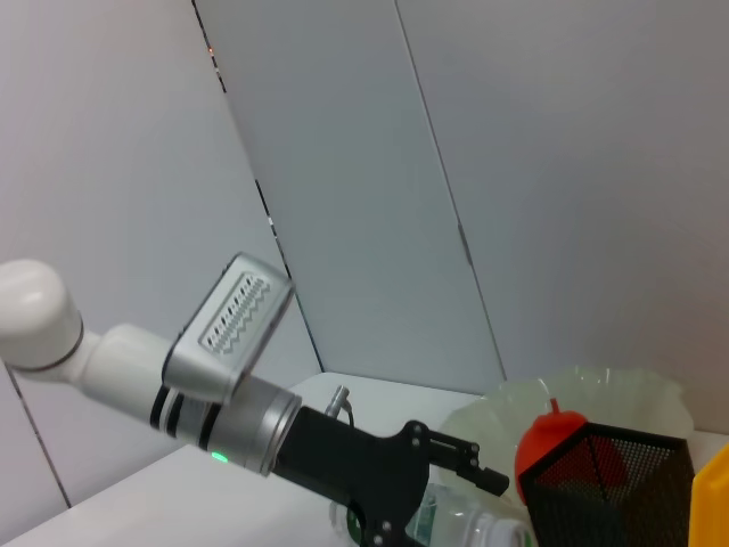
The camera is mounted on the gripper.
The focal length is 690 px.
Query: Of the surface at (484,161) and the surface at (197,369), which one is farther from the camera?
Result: the surface at (484,161)
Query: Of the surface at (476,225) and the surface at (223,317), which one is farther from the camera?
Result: the surface at (476,225)
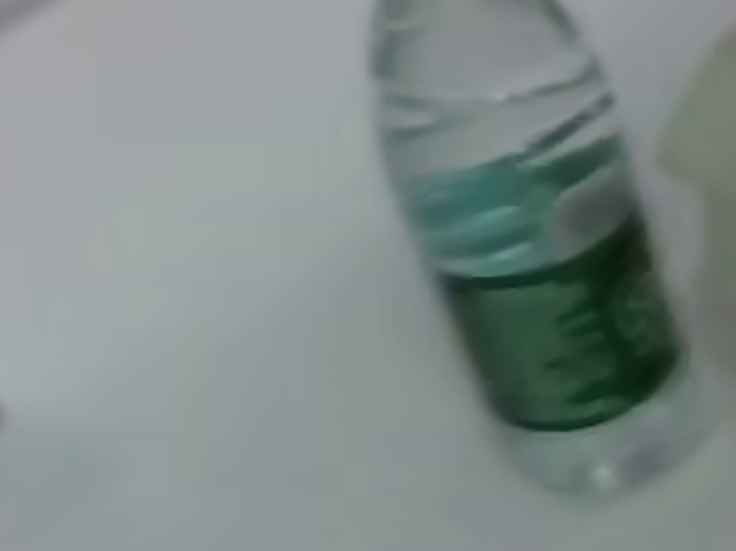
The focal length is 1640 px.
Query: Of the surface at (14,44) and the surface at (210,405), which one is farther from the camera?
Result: the surface at (14,44)
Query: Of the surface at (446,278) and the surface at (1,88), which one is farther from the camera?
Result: the surface at (1,88)
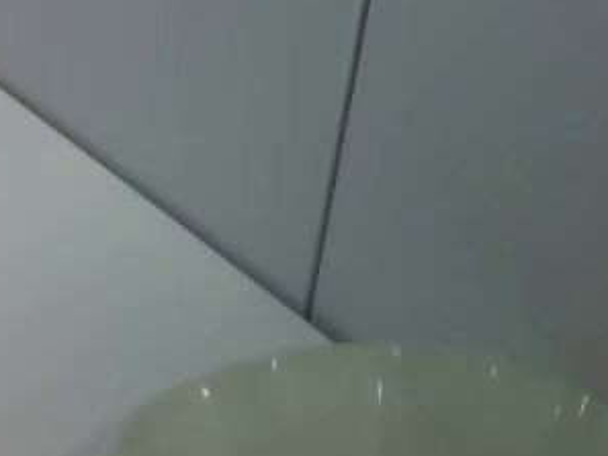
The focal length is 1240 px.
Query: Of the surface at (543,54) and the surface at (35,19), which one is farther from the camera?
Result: the surface at (35,19)
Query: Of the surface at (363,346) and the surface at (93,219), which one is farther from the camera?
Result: the surface at (93,219)
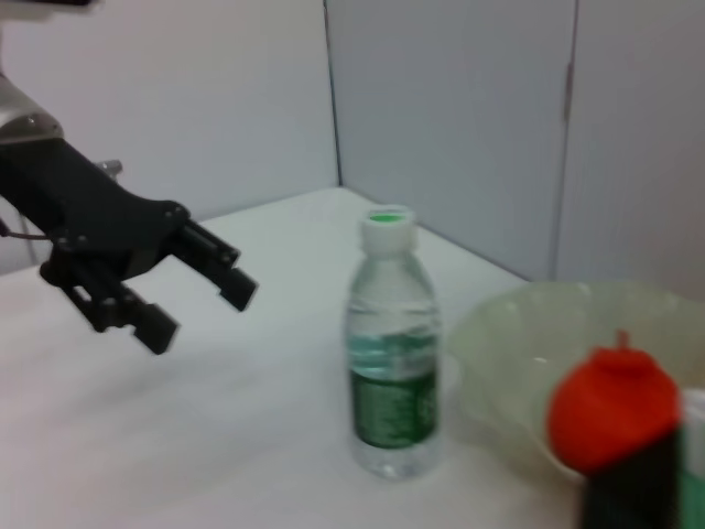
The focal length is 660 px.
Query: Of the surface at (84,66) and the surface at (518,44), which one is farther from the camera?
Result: the surface at (84,66)
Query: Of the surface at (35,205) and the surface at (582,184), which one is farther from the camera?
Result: the surface at (582,184)
